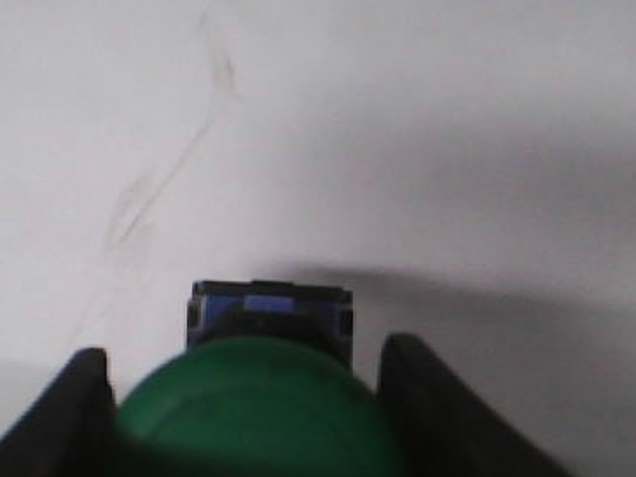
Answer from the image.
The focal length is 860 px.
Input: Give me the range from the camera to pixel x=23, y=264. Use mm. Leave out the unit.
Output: 206
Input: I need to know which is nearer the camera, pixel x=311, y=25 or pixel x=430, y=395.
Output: pixel x=430, y=395
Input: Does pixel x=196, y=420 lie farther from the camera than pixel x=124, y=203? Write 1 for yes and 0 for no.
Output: 0
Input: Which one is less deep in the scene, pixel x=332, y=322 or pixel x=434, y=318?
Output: pixel x=332, y=322
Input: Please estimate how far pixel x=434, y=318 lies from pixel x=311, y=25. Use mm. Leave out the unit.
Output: 75
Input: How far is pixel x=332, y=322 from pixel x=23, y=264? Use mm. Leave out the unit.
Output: 99
